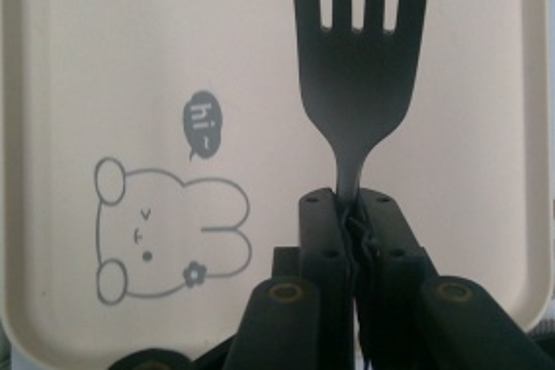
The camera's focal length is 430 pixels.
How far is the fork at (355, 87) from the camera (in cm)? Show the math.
Real size ≈ 2.6 cm
Edge pixels: (301, 87), (413, 87)
Apparent size = 413 - 301 = 112 px
Distance from the camera = focal length * real size / apparent size = 430 * 2.6 / 112 = 10.0 cm
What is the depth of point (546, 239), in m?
0.228
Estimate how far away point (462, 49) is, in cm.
23.1
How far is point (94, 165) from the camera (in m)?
0.197
